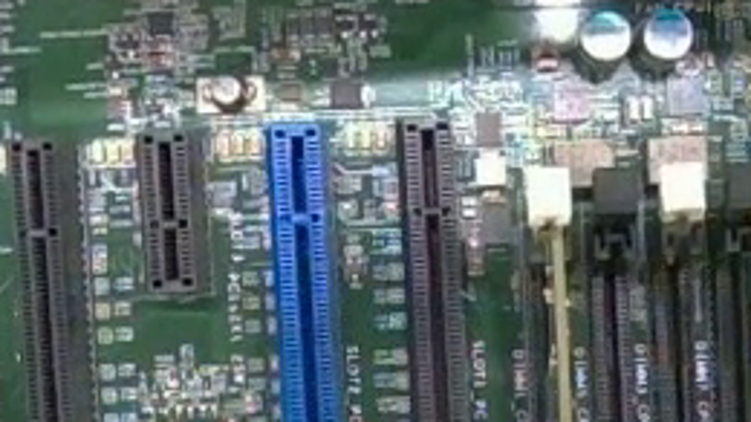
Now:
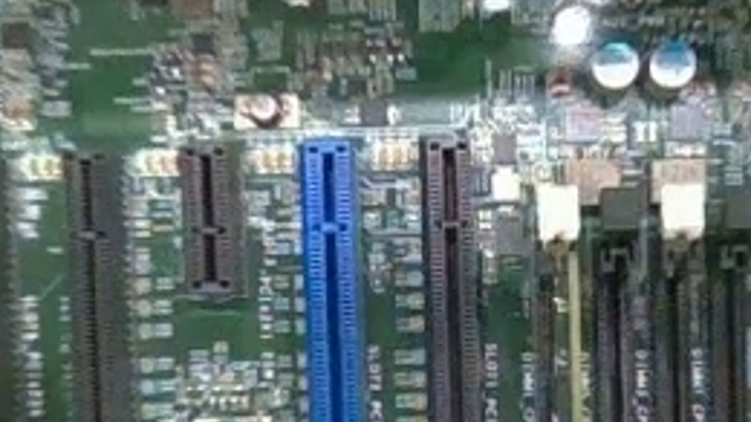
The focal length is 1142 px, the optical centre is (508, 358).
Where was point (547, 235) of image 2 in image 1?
[537, 221]
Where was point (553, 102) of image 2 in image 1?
[539, 78]
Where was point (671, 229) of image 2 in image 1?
[671, 212]
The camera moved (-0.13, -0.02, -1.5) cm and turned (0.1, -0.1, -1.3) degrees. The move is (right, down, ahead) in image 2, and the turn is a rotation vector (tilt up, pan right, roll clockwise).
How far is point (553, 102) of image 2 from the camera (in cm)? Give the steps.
Same point in image 1: (539, 78)
Lens distortion: small
Without the rotation = (539, 78) rotated by (-0.1, 0.1, 1.3) degrees = (547, 81)
Shift in y = 81 − 102 = -21 px
Pixels from centre = 81 − 358 = -277 px
Depth = (focal length × move down − pixels from centre × move ahead) ÷ shift = (1142 × (-0.02) − (-277) × (-1.5)) ÷ (-21) = (-22.84 − 415.5) ÷ (-21) = -438.34 ÷ (-21) = 20.9 cm
